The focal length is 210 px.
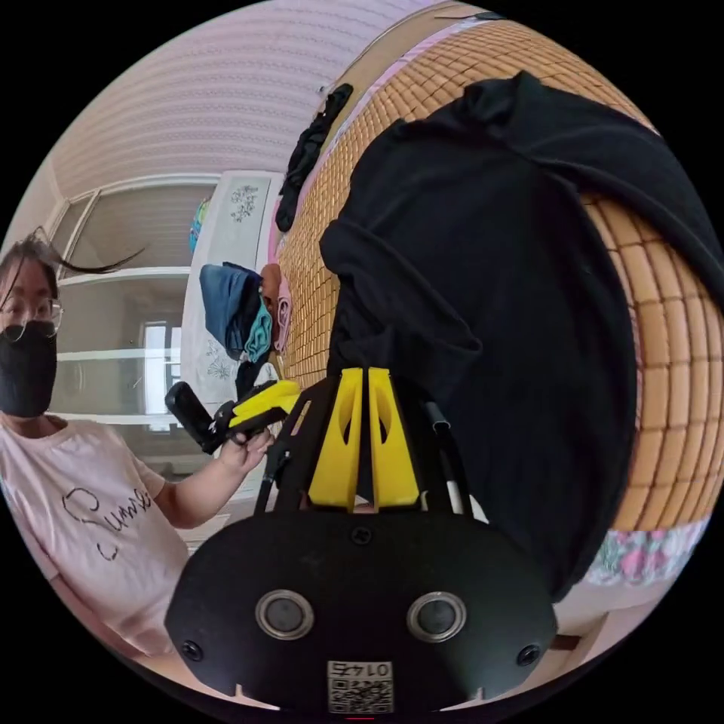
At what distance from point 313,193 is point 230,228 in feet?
2.666

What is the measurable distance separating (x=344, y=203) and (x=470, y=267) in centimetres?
32.5

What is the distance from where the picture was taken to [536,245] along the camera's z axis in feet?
0.260

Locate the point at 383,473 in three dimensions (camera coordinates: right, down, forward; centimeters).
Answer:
(0.7, 3.5, 6.5)

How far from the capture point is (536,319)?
8.9cm

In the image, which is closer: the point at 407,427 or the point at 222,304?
the point at 407,427

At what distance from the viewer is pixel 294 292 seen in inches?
22.28

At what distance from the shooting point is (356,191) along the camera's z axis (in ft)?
0.838

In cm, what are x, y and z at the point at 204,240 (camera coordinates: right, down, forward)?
(-87.8, -70.1, 83.4)

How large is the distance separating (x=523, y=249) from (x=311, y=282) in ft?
1.383

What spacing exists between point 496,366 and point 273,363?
0.676 metres

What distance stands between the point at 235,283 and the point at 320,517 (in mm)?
592

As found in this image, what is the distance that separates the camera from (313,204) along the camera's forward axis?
1.519ft

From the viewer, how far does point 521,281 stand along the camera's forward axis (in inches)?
3.65

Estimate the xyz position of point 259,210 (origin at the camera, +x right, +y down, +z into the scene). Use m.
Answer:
(-0.635, -0.968, 0.982)

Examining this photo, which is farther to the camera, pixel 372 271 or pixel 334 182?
pixel 334 182

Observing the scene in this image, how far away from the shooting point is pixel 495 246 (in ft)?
0.333

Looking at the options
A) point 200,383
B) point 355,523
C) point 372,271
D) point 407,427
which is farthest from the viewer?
point 200,383

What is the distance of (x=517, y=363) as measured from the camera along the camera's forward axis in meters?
0.103

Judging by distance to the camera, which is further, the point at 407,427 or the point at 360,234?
the point at 360,234

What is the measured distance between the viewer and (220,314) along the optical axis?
51.0cm

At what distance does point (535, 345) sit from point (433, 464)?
0.287 feet

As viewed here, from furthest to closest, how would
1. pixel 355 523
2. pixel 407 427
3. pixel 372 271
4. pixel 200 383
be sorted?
pixel 200 383
pixel 372 271
pixel 407 427
pixel 355 523
